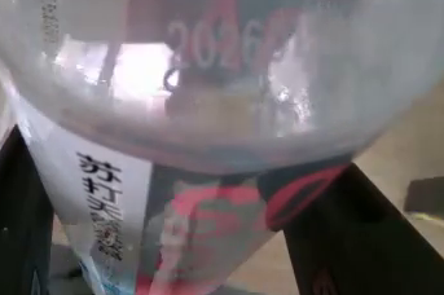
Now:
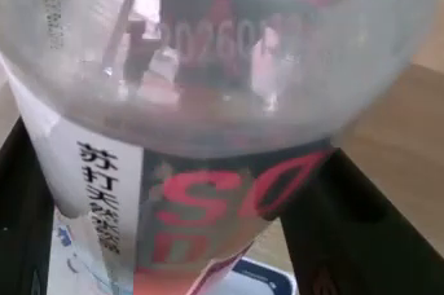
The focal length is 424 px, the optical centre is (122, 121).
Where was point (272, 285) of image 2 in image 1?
hidden
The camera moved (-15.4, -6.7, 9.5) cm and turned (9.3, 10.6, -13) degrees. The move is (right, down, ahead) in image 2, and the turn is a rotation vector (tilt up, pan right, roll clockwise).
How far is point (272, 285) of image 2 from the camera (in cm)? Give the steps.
Match in image 1: hidden, so can't triangulate
Estimated depth ≈ 37.9 cm
